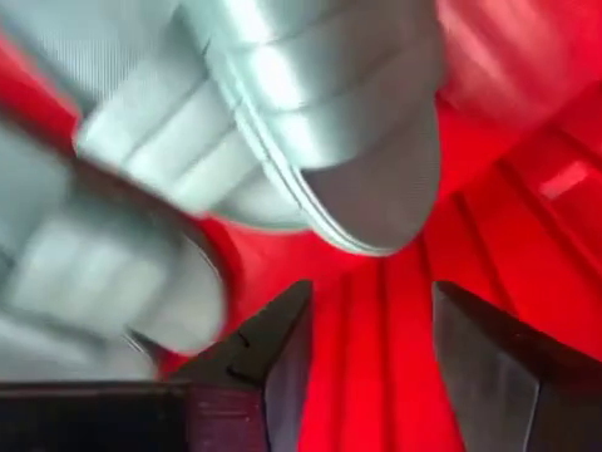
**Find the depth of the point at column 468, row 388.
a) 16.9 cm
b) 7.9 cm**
b

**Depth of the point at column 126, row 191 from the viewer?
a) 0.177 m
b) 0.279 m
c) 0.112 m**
b

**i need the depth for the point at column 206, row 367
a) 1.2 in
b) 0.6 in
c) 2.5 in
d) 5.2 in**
c

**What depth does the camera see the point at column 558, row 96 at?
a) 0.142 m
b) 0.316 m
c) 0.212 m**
c

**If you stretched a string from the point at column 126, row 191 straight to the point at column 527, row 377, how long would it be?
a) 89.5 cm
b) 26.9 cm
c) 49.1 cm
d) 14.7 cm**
b

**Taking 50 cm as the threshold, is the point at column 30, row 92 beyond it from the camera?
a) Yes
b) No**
b

